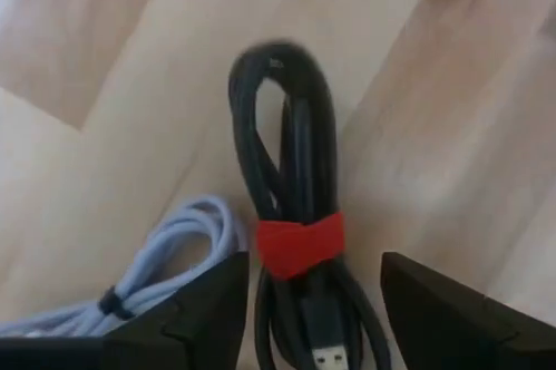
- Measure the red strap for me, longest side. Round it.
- 3 cm
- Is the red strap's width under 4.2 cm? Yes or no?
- yes
